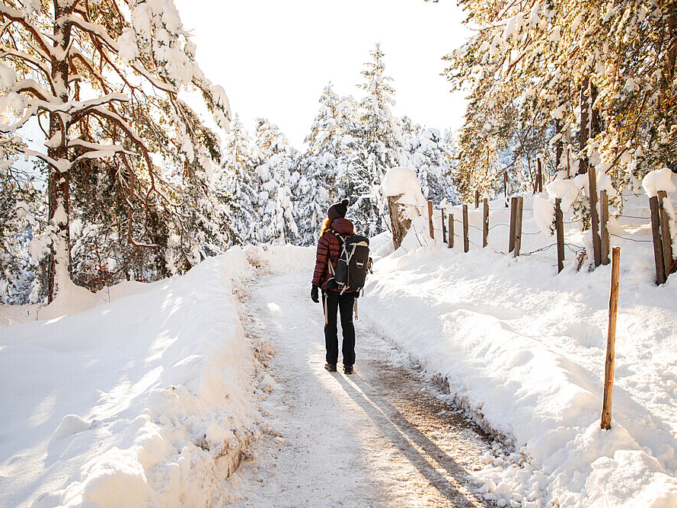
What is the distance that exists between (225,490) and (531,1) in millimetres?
8999

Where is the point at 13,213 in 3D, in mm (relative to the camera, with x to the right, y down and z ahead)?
(-8404, -1043, 10986)

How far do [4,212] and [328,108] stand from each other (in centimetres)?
2288

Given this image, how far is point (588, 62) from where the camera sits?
646cm

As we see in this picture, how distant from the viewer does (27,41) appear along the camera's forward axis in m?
11.5

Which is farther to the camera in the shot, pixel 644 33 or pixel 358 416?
pixel 644 33

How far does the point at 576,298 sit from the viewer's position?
21.3 feet

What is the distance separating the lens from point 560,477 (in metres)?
3.21

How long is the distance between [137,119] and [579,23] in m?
10.4

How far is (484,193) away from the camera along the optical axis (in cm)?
1254

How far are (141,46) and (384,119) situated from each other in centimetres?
1707

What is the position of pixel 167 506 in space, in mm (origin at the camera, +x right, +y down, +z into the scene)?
(-1076, 1593, 2691)

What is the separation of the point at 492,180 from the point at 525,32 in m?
5.34

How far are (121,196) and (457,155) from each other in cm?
979

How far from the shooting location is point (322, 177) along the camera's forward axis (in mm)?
30379

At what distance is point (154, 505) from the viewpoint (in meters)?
2.58

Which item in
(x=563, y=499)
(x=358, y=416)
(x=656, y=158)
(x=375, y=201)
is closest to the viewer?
(x=563, y=499)

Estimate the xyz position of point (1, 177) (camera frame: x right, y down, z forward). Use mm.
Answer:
(-8369, -1907, 10541)

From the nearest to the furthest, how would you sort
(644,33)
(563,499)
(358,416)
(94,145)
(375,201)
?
1. (563,499)
2. (358,416)
3. (644,33)
4. (94,145)
5. (375,201)

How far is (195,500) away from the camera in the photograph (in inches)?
116

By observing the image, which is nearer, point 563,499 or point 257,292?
point 563,499

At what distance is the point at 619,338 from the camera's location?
531cm

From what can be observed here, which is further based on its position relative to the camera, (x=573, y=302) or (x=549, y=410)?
(x=573, y=302)
